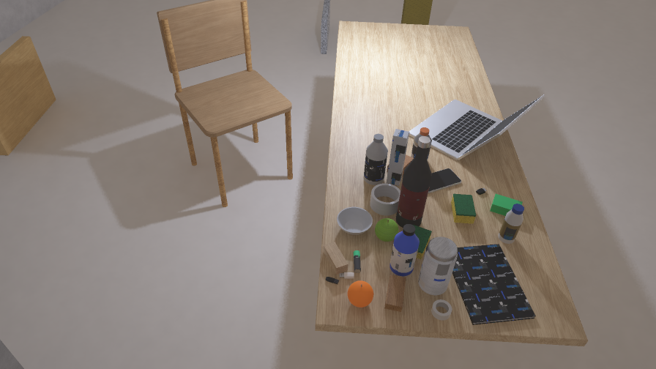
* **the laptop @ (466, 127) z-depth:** 179 cm
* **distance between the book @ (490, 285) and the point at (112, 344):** 142 cm
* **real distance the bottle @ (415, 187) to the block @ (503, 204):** 34 cm
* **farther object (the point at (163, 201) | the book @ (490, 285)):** The point at (163, 201)
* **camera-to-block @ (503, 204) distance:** 147 cm
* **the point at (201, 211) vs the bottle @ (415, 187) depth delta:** 107 cm
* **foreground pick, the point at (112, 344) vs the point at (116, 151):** The point at (112, 344)
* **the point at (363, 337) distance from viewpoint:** 190 cm
